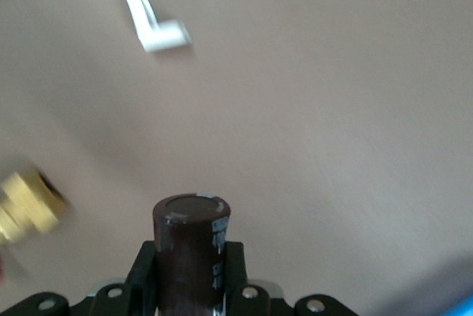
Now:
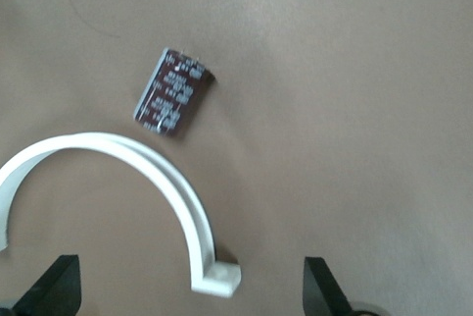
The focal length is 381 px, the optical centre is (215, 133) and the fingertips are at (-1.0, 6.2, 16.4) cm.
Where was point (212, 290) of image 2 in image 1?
[165, 40]
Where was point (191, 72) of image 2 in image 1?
out of view
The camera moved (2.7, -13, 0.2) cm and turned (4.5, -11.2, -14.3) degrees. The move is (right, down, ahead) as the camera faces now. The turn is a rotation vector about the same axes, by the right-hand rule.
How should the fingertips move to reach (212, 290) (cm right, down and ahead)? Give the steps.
In image 1: (165, 40)
Lens distortion: small
Corrected for the turn = (165, 40) rotated by (-4.5, 11.2, 14.3) degrees = (260, 71)
Parallax in y = 71 - 290 = -219 px
Pixels from centre = 71 - 133 = -62 px
Depth = (focal length * move down - pixels from centre * move ahead) / parallax = (381 * (-13) - (-62) * 0.2) / (-219) = (-4953 - (-12.4)) / (-219) = -4940.6 / (-219) = 22.6 cm
Right of the camera = (x - centre x) * depth / focal length = (212 - 215) * 22.6 / 381 = -0.2 cm
Down from the camera = (y - centre y) * depth / focal length = (290 - 133) * 22.6 / 381 = 9.3 cm
Offset = (right, down, depth) - fingertips = (-0.2, 9.3, 22.6) - (-1.0, 6.2, 16.4) = (0.8, 3.1, 6.2) cm
Is that point where the fingertips would close? no
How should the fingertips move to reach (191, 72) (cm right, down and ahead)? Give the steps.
In image 1: out of view, so can't triangulate
Estimated depth: about 21.3 cm
Right of the camera = (x - centre x) * depth / focal length = (191 - 215) * 21.3 / 381 = -1.3 cm
Down from the camera = (y - centre y) * depth / focal length = (72 - 133) * 21.3 / 381 = -3.4 cm
Offset = (right, down, depth) - fingertips = (-1.3, -3.4, 21.3) - (-1.0, 6.2, 16.4) = (-0.3, -9.6, 4.9) cm
Is that point where the fingertips would close? no
